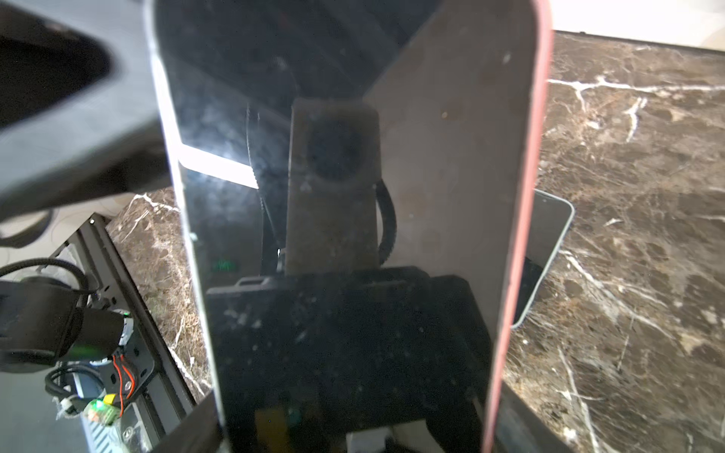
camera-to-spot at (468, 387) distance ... 2.4 inches
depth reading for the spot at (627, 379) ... 8.5 inches
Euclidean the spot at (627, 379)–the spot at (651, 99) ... 12.4 inches
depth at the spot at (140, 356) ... 13.8 inches
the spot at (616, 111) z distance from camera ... 12.6 inches
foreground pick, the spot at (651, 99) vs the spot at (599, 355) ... the spot at (599, 355)
